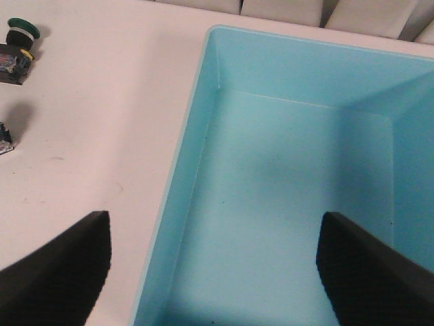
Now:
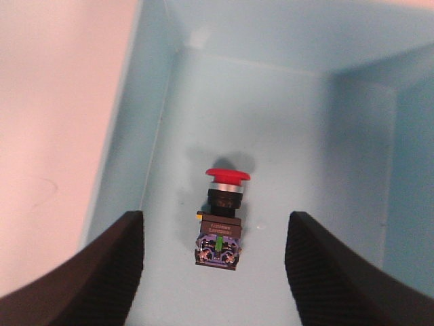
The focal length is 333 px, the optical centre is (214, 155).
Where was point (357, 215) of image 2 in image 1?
[368, 218]
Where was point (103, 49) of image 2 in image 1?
[159, 89]
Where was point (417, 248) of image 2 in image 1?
[420, 235]
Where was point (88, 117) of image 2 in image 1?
[146, 139]
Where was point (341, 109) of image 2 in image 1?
[349, 133]
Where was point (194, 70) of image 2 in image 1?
[230, 104]
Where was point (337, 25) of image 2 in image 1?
[342, 65]
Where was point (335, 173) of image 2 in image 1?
[348, 183]
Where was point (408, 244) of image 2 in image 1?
[413, 235]
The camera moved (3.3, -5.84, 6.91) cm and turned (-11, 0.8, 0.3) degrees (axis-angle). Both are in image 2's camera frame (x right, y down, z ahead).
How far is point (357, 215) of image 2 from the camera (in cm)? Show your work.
In image 1: (368, 218)
Lens distortion: small
With the camera's turn undone = (368, 218) rotated by (11, -0.8, -0.3) degrees = (360, 152)
Disparity in y = 152 − 215 = -63 px
Pixels from centre = 152 − 155 = -3 px
Depth = (focal length × move down − pixels from centre × move ahead) ÷ disparity = (333 × (-5.84) − (-3) × 6.91) ÷ (-63) = (-1944.72 − (-20.73)) ÷ (-63) = -1923.99 ÷ (-63) = 30.5 cm
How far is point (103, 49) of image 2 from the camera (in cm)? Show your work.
In image 1: (159, 89)
Lens distortion: small
With the camera's turn undone = (159, 89) rotated by (11, -0.8, -0.3) degrees = (150, 19)
Disparity in x = 150 − 103 = 47 px
Pixels from centre = 150 − 214 = -64 px
Depth = (focal length × move right − pixels from centre × move ahead) ÷ disparity = (333 × 3.3 − (-64) × 6.91) ÷ 47 = (1098.9 − (-442.24)) ÷ 47 = 1541.14 ÷ 47 = 32.8 cm
